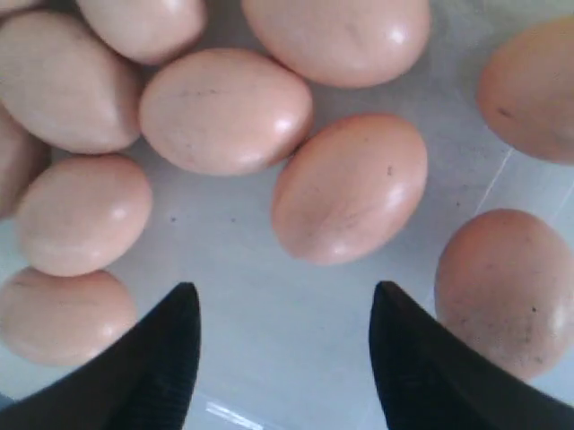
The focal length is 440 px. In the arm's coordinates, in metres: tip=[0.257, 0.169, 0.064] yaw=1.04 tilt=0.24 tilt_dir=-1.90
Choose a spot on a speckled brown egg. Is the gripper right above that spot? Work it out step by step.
Speckled brown egg: at (58, 322)
Where the gripper would land: (301, 264)
Offset right in the picture ≈ -0.092 m
Offset up in the picture ≈ -0.038 m
Picture right, in the arm's axes = (cos(yaw), sin(yaw)) = (cos(1.04), sin(1.04)) = (0.506, 0.862)
Picture up, in the arm's axes = (-sin(yaw), cos(yaw)) = (-0.862, 0.506)
Move = offset right × picture right + offset up × picture up = -0.092 × (0.506, 0.862) + (-0.038) × (-0.862, 0.506) = (-0.014, -0.099) m
Goal = tip + move = (0.257, 0.169) + (-0.014, -0.099) = (0.243, 0.070) m
Distance to move = √((-0.014)² + (-0.099)²) = 0.100 m
Lined up (within 0.02 m)? 0.100 ≥ 0.02, so no
